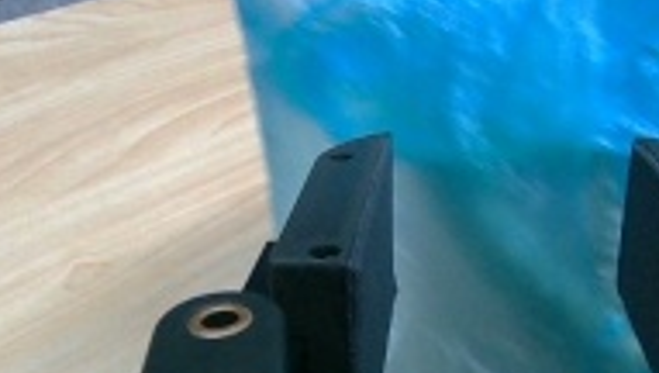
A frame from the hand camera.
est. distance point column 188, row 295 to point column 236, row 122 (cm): 11.7
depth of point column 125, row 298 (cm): 34.0
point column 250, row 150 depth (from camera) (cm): 41.1
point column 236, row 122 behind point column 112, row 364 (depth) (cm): 10.7
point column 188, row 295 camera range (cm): 34.3
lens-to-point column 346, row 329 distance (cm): 7.5
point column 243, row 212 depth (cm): 38.0
